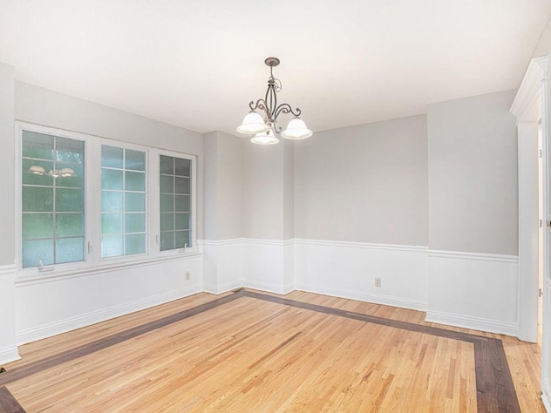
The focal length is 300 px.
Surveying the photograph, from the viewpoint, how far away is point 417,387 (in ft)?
7.40

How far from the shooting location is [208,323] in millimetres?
3556

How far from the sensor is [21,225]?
3.04 m

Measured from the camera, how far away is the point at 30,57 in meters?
2.55

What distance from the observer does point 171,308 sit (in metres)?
4.10

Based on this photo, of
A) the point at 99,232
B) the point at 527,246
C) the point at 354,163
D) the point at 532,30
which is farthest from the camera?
the point at 354,163

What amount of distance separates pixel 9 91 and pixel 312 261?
4.27 m

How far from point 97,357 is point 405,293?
3727 millimetres

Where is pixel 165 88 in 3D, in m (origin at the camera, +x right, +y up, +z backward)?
(-1.19, 1.27, -3.19)

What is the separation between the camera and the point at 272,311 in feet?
13.1

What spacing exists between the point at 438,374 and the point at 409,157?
2704 mm

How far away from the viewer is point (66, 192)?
3.41 meters

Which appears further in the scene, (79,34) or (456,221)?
(456,221)

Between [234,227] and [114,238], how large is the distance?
1.91 meters

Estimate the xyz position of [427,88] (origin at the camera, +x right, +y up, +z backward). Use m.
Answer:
(1.63, 1.27, -3.16)

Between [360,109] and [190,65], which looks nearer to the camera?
[190,65]

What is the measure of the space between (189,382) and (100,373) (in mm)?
798

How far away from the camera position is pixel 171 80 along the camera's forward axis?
9.81ft

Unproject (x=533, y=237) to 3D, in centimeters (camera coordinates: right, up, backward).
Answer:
(263, -32, -301)

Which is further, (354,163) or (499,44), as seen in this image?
(354,163)

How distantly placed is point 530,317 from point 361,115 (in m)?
2.96

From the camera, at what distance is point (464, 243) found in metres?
3.40

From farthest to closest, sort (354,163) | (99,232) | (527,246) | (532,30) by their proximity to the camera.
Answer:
(354,163) > (99,232) > (527,246) > (532,30)
